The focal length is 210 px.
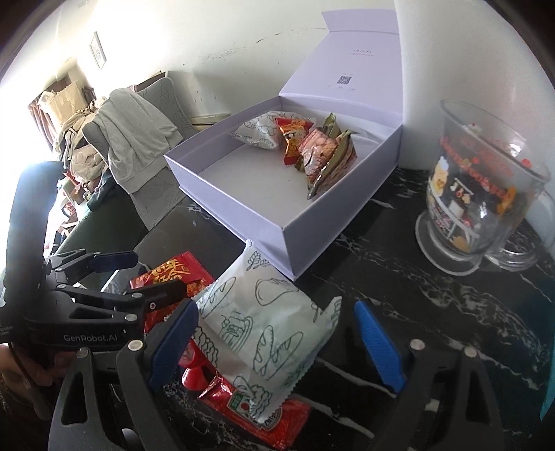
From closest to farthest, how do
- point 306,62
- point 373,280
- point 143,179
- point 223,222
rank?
point 373,280 → point 223,222 → point 306,62 → point 143,179

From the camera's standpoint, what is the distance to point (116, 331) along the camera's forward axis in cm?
8.1

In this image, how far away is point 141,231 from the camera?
841mm

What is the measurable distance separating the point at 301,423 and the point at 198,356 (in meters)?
0.081

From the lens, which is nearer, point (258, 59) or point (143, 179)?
point (258, 59)

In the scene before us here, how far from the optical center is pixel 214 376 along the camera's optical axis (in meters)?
0.125

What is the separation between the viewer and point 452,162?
8.8 centimetres

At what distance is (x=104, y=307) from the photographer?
0.092 metres

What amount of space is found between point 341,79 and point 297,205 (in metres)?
0.225

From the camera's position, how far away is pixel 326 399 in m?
0.107

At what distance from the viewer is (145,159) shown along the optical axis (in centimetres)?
64.9

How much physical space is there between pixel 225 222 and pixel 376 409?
0.210 meters

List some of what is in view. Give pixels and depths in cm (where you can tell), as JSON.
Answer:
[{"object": "white board", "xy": [468, 69]}, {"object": "printed glass mug", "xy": [479, 194]}, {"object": "red ketchup sachet", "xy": [287, 426]}, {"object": "white packet", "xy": [271, 323], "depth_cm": 10.6}, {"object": "red packet", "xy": [173, 274]}, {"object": "open white box", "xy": [330, 222], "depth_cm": 15.7}]

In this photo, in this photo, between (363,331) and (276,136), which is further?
(276,136)

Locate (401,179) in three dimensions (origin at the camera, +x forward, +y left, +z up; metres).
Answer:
(0.212, -0.147, 0.072)

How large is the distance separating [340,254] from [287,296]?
7.6cm

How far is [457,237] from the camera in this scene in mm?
107

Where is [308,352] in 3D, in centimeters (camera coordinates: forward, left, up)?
(10.0, -1.7, -5.8)
